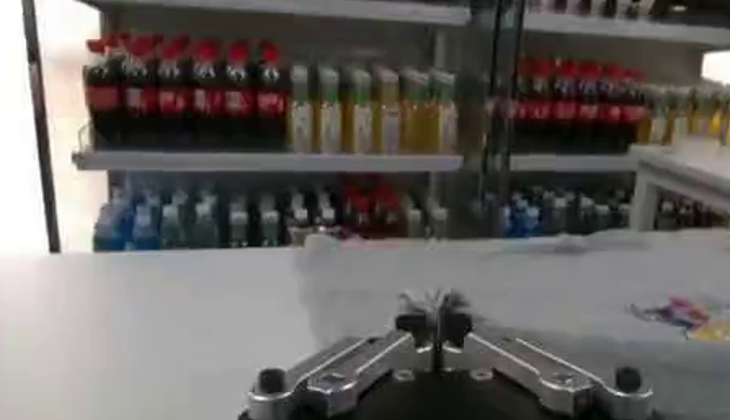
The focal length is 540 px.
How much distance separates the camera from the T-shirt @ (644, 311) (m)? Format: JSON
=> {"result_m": 0.44}
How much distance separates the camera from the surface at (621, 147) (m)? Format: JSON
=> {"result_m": 1.47}
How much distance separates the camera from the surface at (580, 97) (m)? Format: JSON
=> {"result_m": 1.40}
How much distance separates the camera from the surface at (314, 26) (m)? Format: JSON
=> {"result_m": 1.57}
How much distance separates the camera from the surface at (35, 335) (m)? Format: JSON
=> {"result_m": 0.38}
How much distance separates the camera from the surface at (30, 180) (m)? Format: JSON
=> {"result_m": 1.85}
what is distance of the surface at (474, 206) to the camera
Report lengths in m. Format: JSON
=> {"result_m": 1.33}
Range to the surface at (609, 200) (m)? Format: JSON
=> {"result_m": 1.56}
